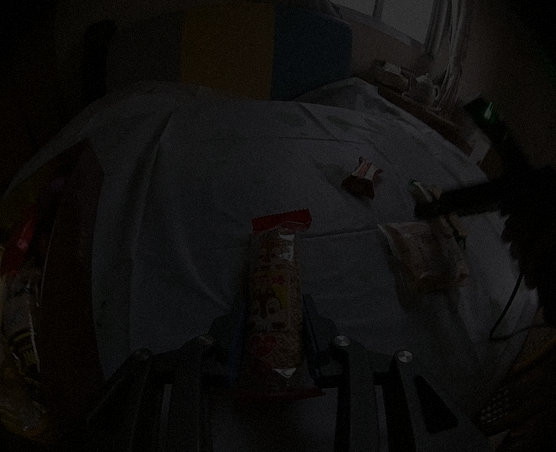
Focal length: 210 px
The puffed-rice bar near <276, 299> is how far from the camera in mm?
101 mm.

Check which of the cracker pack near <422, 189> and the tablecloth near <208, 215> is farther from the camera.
The cracker pack.

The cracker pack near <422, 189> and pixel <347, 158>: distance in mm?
107 mm.

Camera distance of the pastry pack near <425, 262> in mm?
142 mm.

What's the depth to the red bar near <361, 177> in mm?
210 mm.

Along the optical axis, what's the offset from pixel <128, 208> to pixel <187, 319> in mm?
-50 mm.

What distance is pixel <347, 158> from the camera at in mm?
258 mm.

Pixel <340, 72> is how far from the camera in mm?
711 mm.

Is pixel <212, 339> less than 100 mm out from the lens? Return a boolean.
True

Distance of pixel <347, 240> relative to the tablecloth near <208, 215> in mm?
115 mm.

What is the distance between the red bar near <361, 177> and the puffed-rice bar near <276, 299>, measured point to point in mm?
174 mm.

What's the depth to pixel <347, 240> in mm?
170 mm.

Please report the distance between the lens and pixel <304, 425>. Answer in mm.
85 mm.

